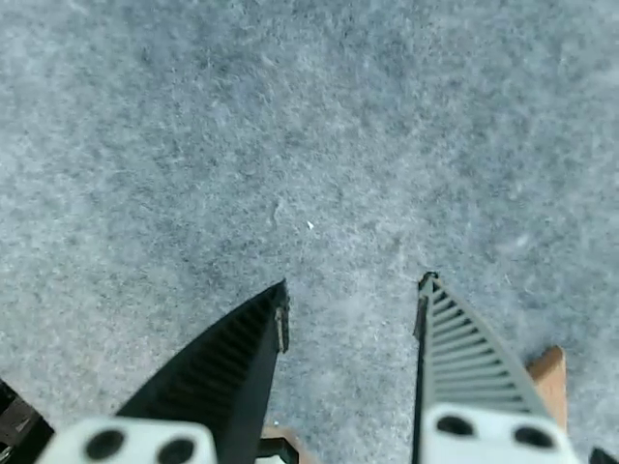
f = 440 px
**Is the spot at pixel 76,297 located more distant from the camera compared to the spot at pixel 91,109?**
yes

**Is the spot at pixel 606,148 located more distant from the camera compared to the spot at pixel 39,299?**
no

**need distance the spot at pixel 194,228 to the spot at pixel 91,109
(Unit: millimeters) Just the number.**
54

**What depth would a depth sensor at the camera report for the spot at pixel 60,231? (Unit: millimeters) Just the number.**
169

